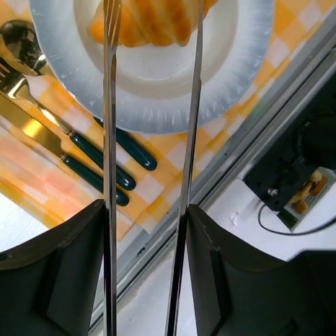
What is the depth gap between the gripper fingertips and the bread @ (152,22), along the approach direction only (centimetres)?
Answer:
14.9 cm from the fingertips.
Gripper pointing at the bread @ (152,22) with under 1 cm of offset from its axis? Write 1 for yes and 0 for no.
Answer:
0
